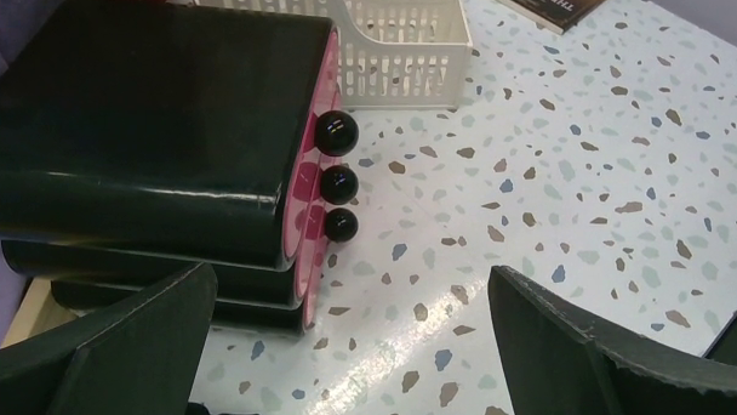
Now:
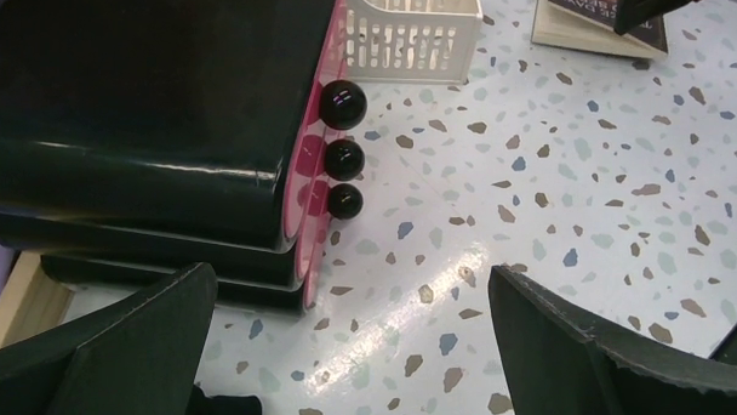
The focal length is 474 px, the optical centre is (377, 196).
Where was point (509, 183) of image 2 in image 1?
[498, 205]
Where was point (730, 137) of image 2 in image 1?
[706, 156]
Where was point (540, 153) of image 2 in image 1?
[526, 175]
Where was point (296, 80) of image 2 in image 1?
[293, 112]
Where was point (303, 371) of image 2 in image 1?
[304, 390]
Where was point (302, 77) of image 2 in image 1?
[298, 108]
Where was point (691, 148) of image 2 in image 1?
[670, 167]
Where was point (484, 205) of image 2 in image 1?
[474, 226]
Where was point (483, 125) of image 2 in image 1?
[471, 150]
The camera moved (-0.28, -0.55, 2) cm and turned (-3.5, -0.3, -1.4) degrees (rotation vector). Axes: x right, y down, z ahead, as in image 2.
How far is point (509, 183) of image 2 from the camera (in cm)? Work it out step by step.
Same point in image 1: (498, 205)
Lens distortion: small
With the camera's turn undone = (498, 205) rotated by (3.5, 0.3, 1.4) degrees = (501, 179)
Parallax in x = 501 - 509 = -8 px, too small to triangulate
Estimated depth: about 44.6 cm
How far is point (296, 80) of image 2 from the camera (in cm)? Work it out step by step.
Same point in image 1: (293, 112)
Lens distortion: small
With the camera's turn undone = (293, 112) rotated by (3.5, 0.3, 1.4) degrees = (297, 80)
Parallax in x = 297 - 296 = 1 px, too small to triangulate
Estimated depth: about 25.7 cm
